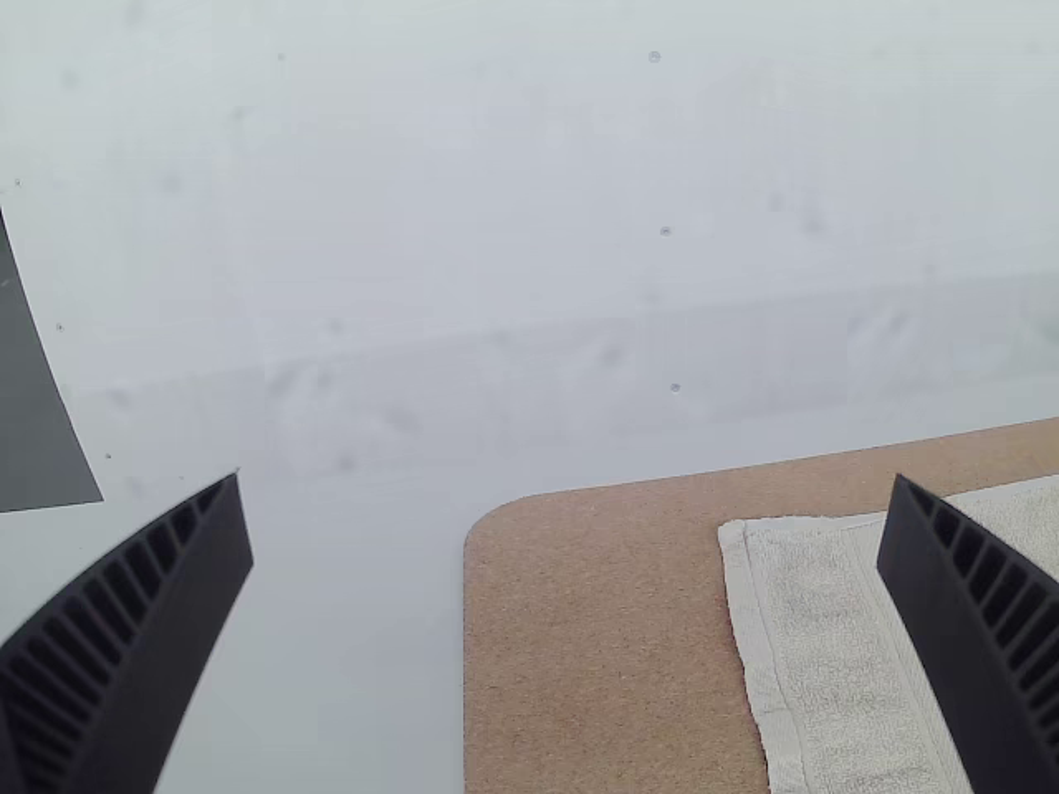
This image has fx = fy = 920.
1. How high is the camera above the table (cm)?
29cm
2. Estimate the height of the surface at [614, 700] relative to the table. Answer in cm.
0cm
